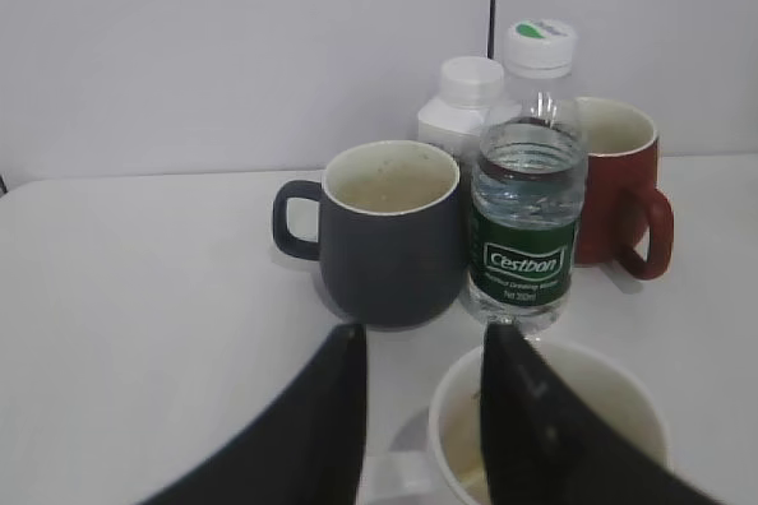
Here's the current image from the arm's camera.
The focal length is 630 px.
Input: Tell me the horizontal and vertical moves to align the end effector with the white cup at 613,407. [cm]
Output: right 7.4, then down 8.5
Input: Looking down the gripper's axis, how far ahead of the tips is the white cup at 613,407? [cm] Number only.
Output: 9.3
